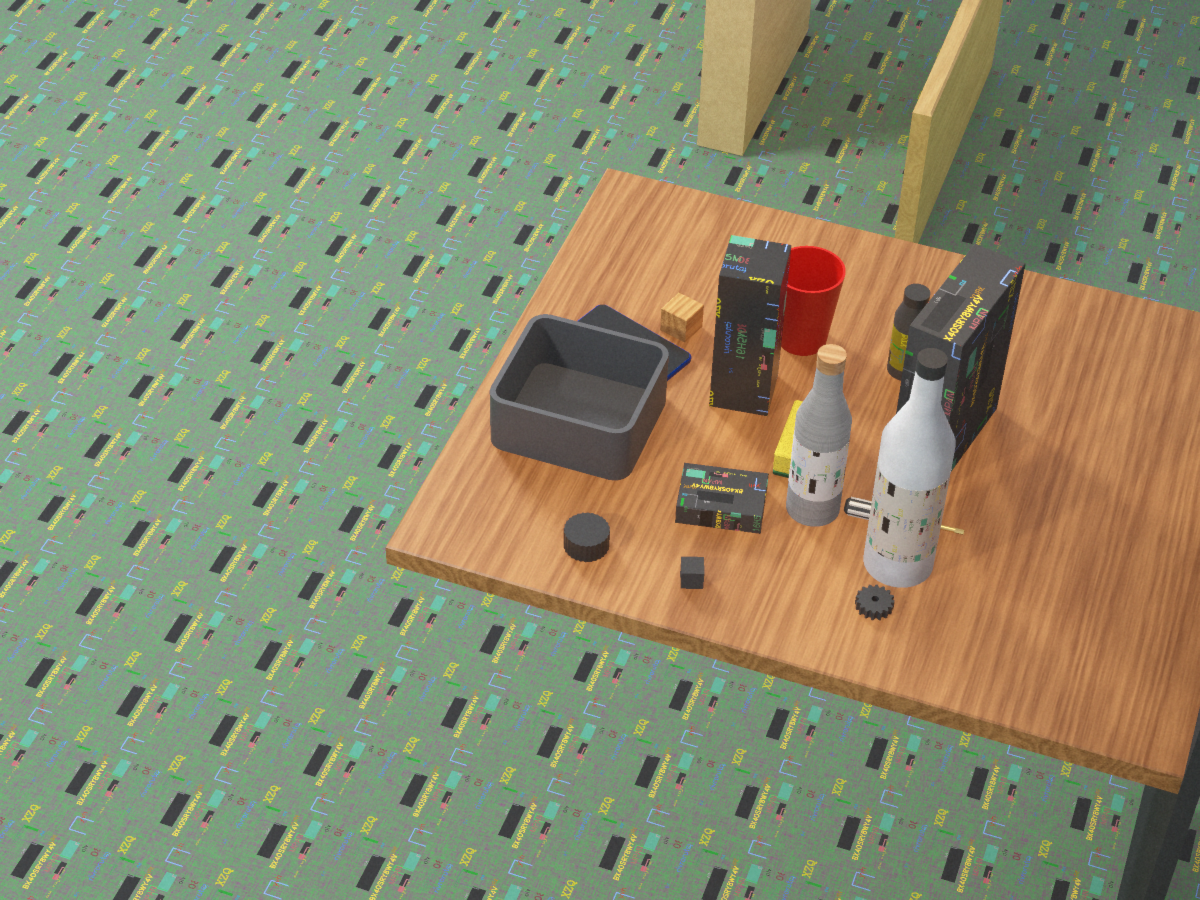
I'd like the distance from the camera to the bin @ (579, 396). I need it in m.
2.70
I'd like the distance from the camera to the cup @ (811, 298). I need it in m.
2.68
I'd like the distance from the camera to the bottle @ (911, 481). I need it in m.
2.39
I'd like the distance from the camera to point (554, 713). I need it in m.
3.53
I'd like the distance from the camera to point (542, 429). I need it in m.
2.59
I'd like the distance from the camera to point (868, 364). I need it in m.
2.75
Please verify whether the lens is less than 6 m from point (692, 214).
Yes.
